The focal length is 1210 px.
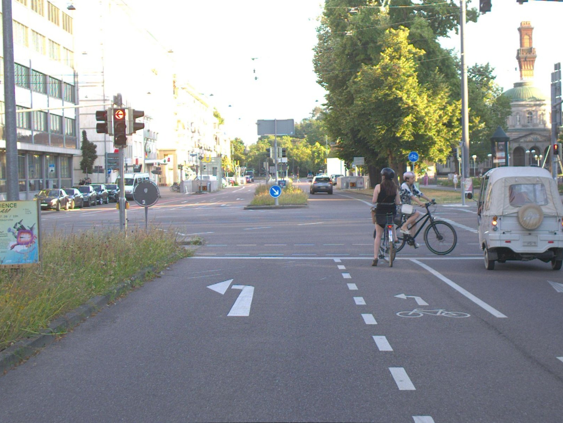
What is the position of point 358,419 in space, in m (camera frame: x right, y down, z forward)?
(0.50, 1.33, 7.78)

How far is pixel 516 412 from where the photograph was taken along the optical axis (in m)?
8.05

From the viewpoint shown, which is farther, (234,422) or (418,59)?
(418,59)

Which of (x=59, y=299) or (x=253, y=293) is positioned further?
(x=253, y=293)

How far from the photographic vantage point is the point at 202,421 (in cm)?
774

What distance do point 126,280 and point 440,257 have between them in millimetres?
9511

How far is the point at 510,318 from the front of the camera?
44.1 ft

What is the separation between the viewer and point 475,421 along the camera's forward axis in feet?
25.2

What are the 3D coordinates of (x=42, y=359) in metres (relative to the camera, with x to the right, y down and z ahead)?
(-2.01, 1.23, 10.13)

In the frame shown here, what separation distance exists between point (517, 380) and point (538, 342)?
2316 mm

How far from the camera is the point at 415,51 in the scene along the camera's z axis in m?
78.2

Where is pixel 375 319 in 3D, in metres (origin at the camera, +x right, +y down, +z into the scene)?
(1.02, 1.17, 13.14)

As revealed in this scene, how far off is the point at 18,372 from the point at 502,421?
3.87 meters

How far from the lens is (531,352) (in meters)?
10.7

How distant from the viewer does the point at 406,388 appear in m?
8.90

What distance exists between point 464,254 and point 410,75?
5308cm

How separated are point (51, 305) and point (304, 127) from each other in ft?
178

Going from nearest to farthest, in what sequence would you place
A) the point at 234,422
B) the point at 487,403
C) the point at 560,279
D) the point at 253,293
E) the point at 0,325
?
1. the point at 234,422
2. the point at 487,403
3. the point at 0,325
4. the point at 253,293
5. the point at 560,279

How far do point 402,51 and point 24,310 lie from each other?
6906 cm

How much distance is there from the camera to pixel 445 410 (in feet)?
26.5

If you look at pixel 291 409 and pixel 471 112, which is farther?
pixel 471 112

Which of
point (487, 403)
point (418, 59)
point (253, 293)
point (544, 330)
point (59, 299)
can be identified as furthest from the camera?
point (418, 59)

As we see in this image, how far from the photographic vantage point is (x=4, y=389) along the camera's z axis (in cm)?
871
